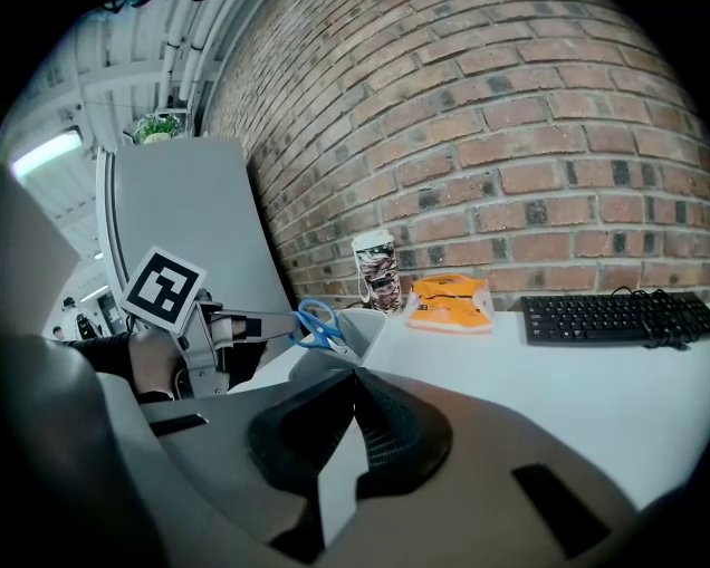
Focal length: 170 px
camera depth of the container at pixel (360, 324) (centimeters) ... 24
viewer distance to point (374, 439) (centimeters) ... 8
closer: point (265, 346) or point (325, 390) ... point (325, 390)
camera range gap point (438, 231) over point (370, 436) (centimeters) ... 22
